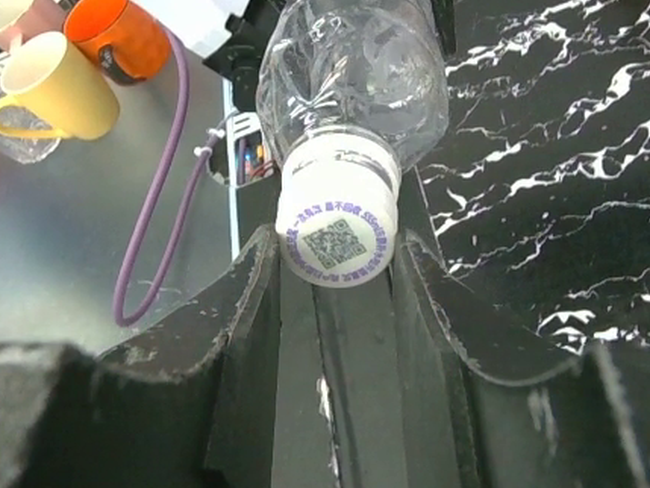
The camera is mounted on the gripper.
Can you tell me whether the white cap @ column 343, row 176 or the cream ceramic mug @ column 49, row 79 is smaller in real life?
The white cap
Consider the cream ceramic mug. Is the bottle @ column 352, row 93 to its right or its left in the image?
Right
The cream ceramic mug doesn't move, so does the white cap @ column 343, row 176 have to travel farther from the camera or closer to the camera to get to it?
Farther
To reach the cream ceramic mug, which way would the white cap @ column 343, row 176 need to slide across the image, right or left?
Left
Along the camera's depth axis, is the cream ceramic mug closer or farther than the bottle?
Farther
